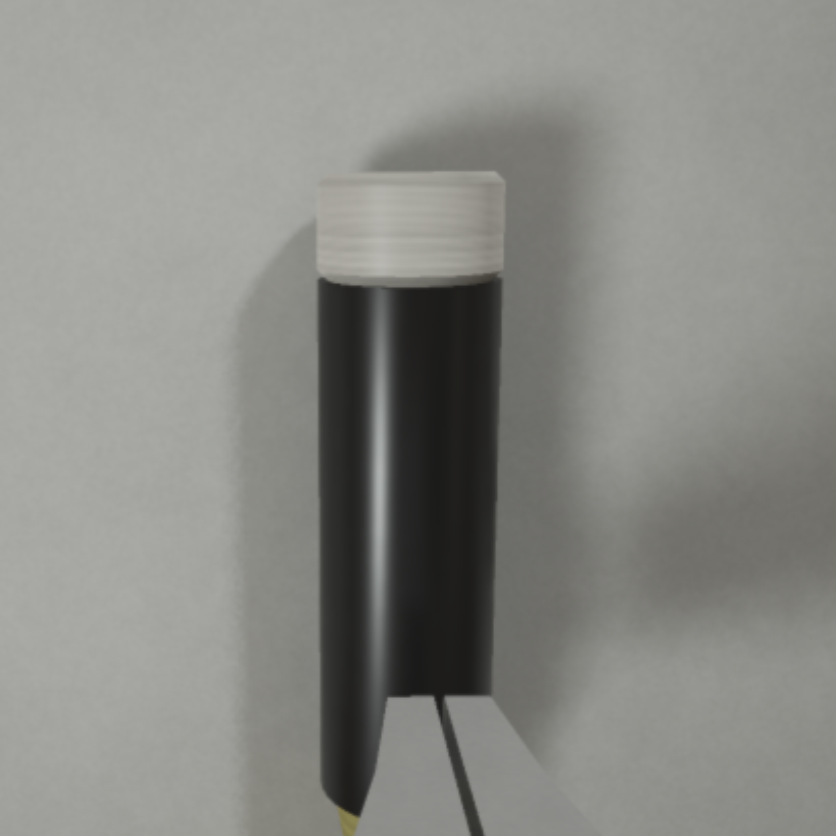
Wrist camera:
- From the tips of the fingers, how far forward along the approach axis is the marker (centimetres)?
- approx. 0.9 cm
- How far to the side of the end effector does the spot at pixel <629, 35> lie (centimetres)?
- right: 2.0 cm
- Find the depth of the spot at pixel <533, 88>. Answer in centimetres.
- approx. 11.1 cm
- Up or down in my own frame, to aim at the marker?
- up
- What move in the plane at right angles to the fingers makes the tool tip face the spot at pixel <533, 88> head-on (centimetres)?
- right: 1.1 cm, up: 5.8 cm
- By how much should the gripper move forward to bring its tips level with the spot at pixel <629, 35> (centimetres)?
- approx. 2.8 cm
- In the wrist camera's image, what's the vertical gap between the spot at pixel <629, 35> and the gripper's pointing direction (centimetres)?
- up: 6.3 cm
